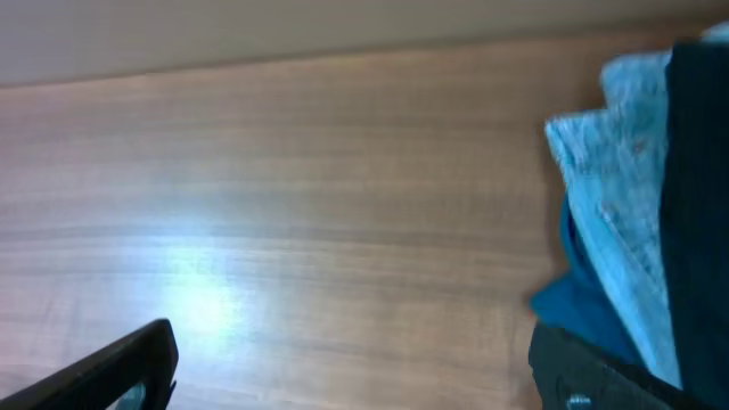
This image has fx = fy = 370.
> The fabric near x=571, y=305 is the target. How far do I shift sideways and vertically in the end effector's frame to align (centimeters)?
Right: 16.4 cm / down: 12.1 cm
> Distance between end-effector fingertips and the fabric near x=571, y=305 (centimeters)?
Around 25.8 cm
